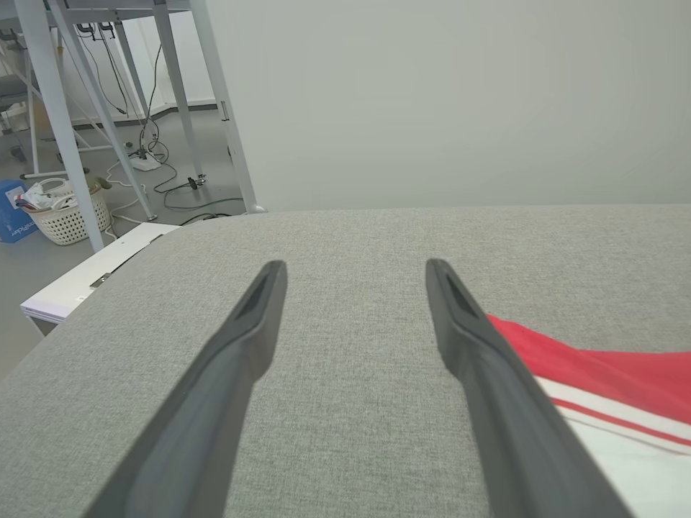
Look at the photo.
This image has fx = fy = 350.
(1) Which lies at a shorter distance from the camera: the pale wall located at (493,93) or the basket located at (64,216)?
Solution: The pale wall.
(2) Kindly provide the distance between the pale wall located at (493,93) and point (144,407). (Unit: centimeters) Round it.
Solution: 60 cm.
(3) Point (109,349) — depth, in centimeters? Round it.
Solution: 29 cm.
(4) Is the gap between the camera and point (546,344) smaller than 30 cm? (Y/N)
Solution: Y.
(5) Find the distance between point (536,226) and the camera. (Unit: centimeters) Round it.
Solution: 36 cm.
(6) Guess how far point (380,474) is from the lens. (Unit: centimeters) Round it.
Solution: 19 cm.
